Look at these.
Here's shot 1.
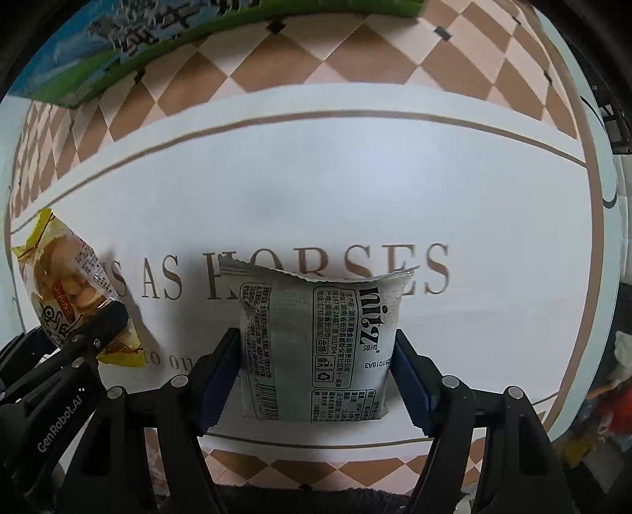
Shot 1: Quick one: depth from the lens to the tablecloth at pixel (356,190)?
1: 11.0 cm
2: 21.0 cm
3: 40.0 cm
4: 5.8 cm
1: 11.0 cm

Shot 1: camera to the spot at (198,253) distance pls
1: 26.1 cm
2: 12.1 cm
2: 12.1 cm

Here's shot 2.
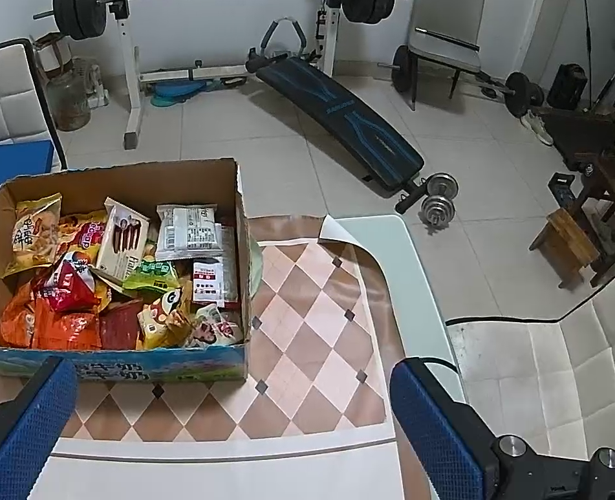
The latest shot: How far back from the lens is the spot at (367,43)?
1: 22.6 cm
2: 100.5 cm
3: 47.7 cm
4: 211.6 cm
4: 211.6 cm

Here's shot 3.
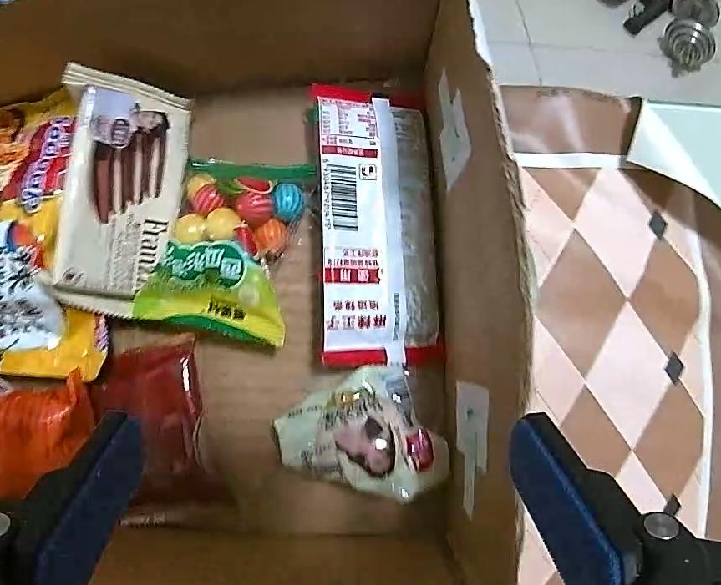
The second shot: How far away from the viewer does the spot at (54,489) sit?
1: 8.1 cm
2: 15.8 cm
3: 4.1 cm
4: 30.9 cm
4: 30.9 cm

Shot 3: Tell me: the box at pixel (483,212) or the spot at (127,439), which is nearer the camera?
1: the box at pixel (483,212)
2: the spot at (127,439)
2: the spot at (127,439)

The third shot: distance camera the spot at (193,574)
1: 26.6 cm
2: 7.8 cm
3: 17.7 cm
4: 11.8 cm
3: 17.7 cm

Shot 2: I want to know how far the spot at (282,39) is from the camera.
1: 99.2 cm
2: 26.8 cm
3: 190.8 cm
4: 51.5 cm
3: 190.8 cm

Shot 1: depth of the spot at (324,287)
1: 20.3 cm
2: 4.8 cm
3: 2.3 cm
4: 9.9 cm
4: 9.9 cm

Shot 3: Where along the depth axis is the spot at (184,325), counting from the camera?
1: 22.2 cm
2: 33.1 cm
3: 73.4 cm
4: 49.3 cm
1: 22.2 cm

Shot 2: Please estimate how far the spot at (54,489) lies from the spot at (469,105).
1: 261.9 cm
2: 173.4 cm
1: 261.9 cm

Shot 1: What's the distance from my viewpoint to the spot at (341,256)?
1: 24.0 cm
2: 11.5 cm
2: 11.5 cm

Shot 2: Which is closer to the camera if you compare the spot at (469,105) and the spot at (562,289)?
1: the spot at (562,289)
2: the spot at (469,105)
1: the spot at (562,289)

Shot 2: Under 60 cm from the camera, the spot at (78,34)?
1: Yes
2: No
2: No

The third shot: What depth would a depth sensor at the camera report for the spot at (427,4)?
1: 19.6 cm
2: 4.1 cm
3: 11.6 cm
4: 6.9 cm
1: 19.6 cm

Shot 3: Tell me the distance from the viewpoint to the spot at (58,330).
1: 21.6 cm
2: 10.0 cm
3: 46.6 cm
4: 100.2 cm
1: 21.6 cm

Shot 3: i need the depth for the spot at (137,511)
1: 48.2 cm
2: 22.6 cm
2: 22.6 cm

